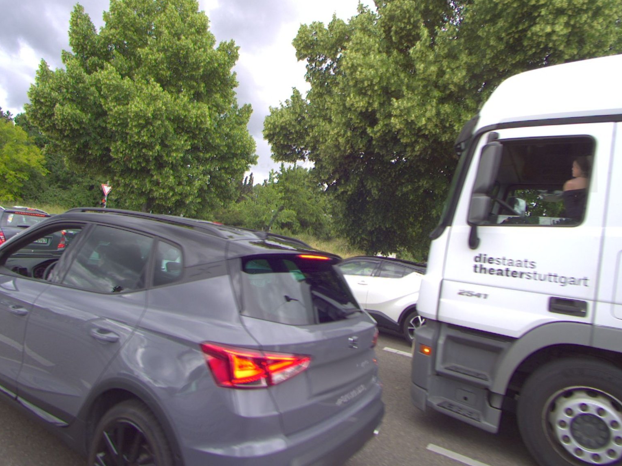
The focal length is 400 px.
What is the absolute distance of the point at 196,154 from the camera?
60.1 feet

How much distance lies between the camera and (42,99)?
1486 centimetres

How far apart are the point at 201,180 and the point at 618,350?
17.1 metres

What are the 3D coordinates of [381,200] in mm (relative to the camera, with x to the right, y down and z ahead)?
(2213, -979, 12626)

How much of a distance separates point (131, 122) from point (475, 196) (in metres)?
15.0

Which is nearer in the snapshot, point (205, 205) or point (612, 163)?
point (612, 163)

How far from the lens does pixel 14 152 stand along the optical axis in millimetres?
55976

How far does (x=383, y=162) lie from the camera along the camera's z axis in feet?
34.9

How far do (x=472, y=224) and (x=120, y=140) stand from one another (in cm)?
1594

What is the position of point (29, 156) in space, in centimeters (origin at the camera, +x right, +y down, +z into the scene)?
(-4206, -1090, 5902)

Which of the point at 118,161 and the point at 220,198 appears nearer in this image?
the point at 118,161

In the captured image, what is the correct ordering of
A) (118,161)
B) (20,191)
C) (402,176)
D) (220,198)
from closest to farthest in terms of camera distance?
(402,176), (118,161), (220,198), (20,191)

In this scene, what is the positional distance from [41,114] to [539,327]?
1769cm

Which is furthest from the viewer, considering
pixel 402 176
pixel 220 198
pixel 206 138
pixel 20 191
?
pixel 20 191

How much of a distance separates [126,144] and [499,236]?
16095 mm

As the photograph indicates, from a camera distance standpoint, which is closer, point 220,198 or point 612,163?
point 612,163

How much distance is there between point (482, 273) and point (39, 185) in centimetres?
7180

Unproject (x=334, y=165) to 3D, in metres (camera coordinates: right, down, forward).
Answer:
(0.61, -1.69, 10.53)

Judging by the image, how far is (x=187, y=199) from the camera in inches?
679

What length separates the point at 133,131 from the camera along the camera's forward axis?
15346 mm

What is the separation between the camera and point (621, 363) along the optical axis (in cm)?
380

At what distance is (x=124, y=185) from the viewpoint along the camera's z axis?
17092 millimetres

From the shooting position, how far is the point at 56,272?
3.29 metres
